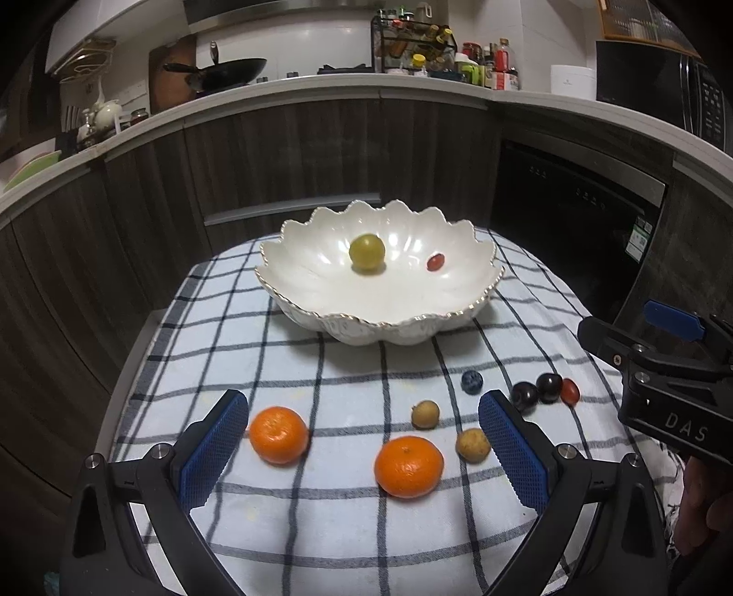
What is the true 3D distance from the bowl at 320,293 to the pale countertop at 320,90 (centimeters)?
I'd say 64.9 cm.

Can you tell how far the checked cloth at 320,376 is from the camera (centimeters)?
I'd say 26.0 cm.

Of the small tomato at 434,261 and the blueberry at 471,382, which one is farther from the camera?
That's the small tomato.

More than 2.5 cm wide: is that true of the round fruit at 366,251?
yes

